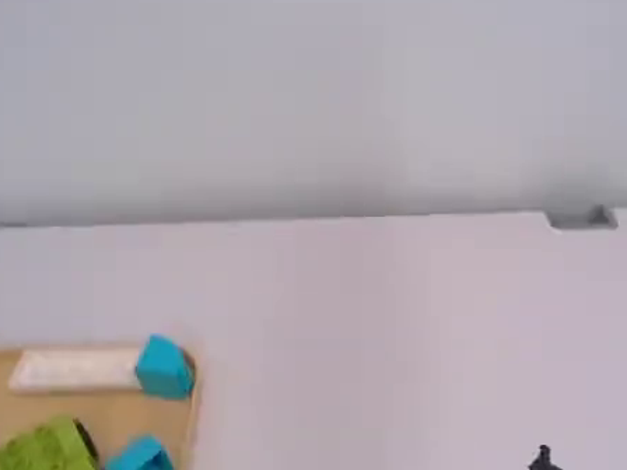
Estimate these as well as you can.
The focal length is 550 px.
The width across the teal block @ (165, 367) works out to 42 mm.
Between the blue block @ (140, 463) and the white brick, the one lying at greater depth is the white brick.
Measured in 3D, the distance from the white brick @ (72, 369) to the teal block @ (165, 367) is 77 mm.
